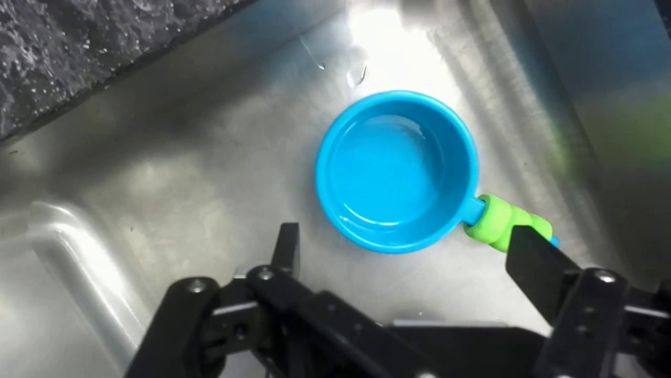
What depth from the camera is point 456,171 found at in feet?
0.953

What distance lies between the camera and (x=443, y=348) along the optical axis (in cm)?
8.7

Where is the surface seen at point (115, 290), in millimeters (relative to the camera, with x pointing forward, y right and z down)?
(312, -178, 80)

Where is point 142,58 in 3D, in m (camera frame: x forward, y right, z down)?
(0.163, -0.081, -0.056)

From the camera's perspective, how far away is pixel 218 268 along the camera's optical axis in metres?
0.317

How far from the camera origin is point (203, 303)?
0.328ft

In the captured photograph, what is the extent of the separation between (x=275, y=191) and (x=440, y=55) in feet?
0.555

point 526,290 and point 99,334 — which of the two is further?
point 99,334

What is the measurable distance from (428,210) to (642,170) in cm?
14.1

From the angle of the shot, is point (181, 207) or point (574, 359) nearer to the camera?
point (574, 359)

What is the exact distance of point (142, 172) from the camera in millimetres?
304

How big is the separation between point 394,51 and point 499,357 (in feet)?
0.854

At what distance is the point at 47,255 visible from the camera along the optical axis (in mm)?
295

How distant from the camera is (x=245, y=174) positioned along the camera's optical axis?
1.011ft

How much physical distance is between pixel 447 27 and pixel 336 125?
12.1cm

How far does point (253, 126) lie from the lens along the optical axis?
30.3cm

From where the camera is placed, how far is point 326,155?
266 mm

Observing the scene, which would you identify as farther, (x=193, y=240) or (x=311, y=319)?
(x=193, y=240)

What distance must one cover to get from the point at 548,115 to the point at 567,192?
68 millimetres

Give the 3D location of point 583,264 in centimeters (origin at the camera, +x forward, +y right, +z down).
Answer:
(33.0, 21.2, 6.3)

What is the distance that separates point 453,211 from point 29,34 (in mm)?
258

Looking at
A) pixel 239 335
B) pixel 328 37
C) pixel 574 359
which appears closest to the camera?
pixel 574 359

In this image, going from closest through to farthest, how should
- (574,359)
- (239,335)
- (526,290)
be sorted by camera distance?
1. (574,359)
2. (239,335)
3. (526,290)
